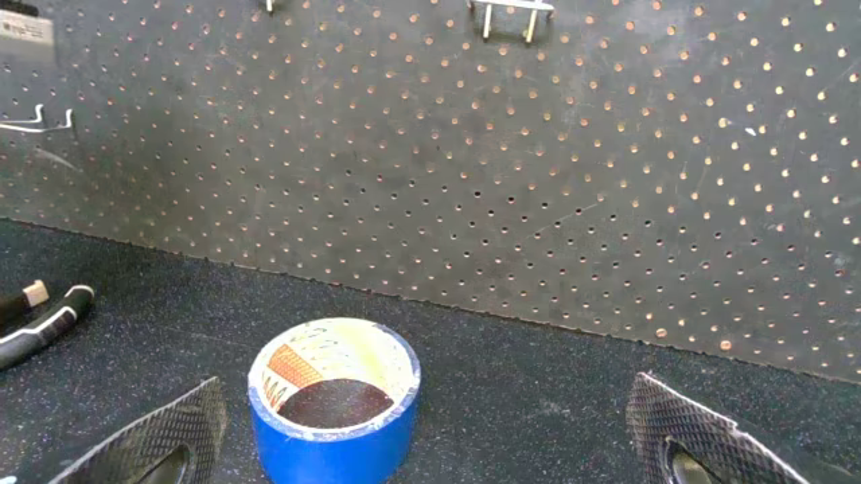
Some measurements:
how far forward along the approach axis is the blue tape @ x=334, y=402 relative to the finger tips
4.8 inches
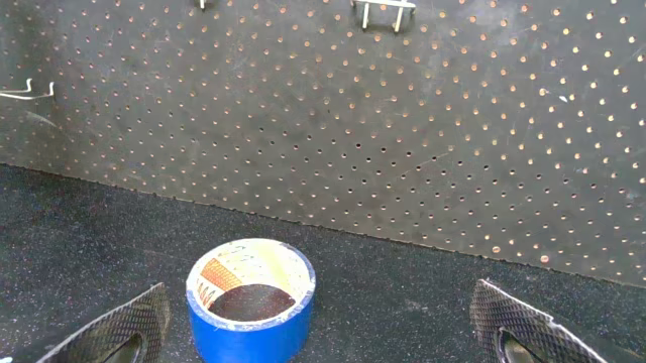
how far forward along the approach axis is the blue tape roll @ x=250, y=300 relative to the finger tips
4.9 inches
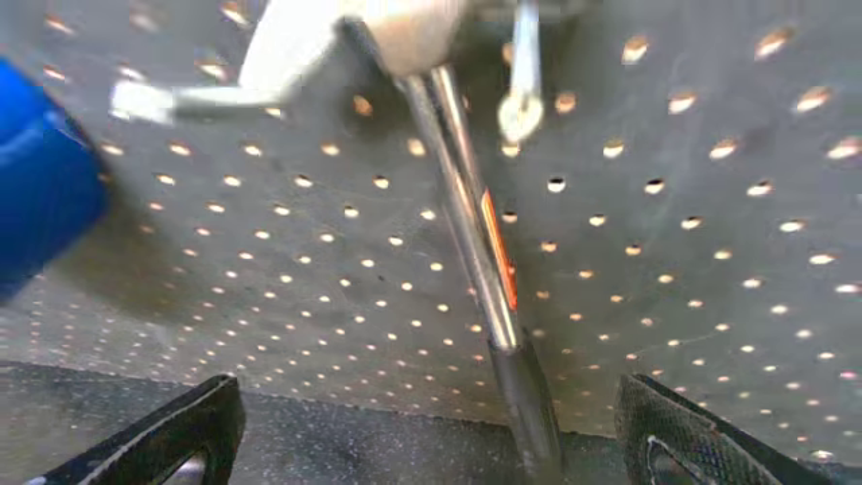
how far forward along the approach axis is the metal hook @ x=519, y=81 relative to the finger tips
1.5 inches
